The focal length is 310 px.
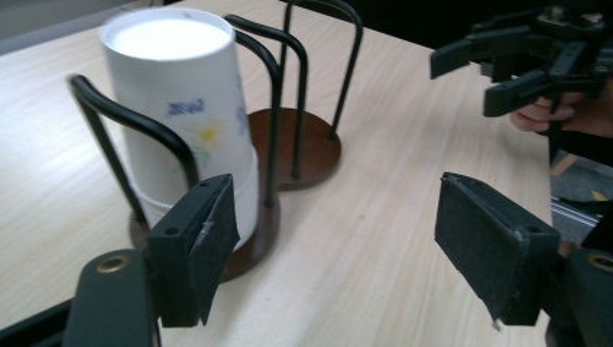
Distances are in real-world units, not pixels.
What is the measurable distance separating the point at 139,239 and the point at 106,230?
0.111ft

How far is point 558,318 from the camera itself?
62 millimetres

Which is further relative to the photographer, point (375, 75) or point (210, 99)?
point (375, 75)

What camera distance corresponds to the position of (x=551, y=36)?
24.8 cm

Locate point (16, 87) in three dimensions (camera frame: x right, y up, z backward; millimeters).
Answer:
(-298, 88, -321)

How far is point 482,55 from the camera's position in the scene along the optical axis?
27.0 cm

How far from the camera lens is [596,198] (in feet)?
4.231

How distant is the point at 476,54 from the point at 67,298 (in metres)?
0.354

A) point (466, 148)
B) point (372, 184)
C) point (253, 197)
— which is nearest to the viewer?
point (253, 197)

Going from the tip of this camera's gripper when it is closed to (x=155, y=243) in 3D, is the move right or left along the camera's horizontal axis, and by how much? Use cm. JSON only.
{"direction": "left", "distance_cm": 4.2}

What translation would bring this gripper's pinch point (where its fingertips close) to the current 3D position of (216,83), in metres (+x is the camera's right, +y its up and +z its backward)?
(-0.049, 0.045, -0.022)

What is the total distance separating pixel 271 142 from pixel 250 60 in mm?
264

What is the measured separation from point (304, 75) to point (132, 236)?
0.156 m

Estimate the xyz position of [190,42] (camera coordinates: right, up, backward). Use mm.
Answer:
(-48, 55, -130)

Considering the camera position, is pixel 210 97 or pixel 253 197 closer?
pixel 210 97

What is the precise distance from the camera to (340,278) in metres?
0.217

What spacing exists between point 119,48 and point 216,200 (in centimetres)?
8.1

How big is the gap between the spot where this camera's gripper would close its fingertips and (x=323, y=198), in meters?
0.153

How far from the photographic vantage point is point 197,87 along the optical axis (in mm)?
129

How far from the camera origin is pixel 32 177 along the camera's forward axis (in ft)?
0.808

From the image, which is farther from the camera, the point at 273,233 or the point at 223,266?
the point at 273,233

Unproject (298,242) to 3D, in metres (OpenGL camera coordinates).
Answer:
(-0.005, -0.052, -0.233)

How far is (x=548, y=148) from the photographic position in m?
0.367

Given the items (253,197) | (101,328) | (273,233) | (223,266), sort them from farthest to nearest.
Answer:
(273,233) > (253,197) > (223,266) > (101,328)

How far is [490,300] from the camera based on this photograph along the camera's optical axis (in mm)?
74

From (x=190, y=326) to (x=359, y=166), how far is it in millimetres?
243

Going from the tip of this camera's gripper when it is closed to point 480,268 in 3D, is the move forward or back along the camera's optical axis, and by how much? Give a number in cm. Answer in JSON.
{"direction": "back", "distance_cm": 3.5}
